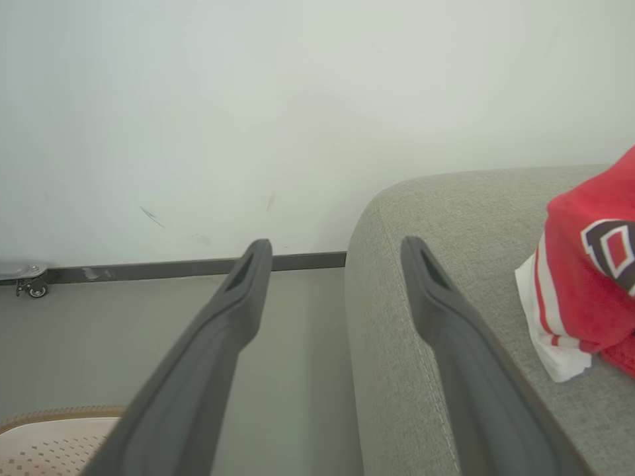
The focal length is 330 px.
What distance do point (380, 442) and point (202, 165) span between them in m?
0.611

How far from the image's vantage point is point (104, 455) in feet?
0.167

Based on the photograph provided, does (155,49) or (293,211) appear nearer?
(155,49)

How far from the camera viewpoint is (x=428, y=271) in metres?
0.097

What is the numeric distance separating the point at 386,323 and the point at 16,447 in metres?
0.505

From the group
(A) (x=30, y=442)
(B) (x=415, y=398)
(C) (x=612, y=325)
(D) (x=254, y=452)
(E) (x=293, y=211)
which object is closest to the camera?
(C) (x=612, y=325)

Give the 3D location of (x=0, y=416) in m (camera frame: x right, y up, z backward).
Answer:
(-0.577, -0.324, -0.545)

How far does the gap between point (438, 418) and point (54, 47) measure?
0.782m

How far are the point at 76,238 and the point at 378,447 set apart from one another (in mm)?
840

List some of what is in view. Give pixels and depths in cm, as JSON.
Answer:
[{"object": "grey seat", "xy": [458, 218], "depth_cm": 35.0}, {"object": "white wall", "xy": [226, 99], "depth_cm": 61.9}, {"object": "small metal castor", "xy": [31, 287], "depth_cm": 79.0}]

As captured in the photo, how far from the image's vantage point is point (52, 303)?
78.4 cm

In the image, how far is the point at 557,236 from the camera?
0.193 metres

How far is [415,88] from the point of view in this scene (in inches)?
24.06

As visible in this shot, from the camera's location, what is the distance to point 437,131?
0.656 meters

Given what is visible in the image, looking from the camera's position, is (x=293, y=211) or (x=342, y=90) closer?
(x=342, y=90)

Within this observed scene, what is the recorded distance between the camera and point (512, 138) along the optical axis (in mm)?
664

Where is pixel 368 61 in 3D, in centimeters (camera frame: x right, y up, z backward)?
(8.8, 30.5, -58.6)

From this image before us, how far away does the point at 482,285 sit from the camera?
0.265m
